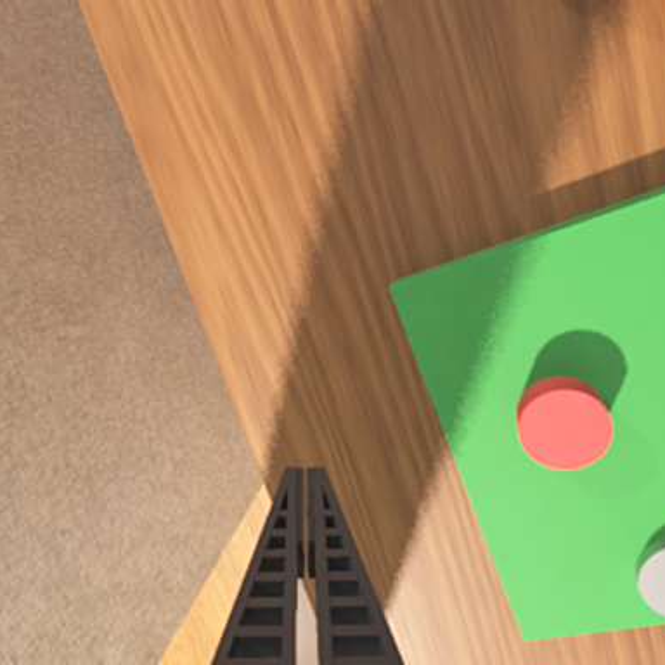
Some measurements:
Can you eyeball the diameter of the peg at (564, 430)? 1.3 inches
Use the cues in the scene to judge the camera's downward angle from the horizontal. 69 degrees
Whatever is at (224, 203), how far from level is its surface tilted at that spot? 0 degrees
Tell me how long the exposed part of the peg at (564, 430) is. 0.5 inches
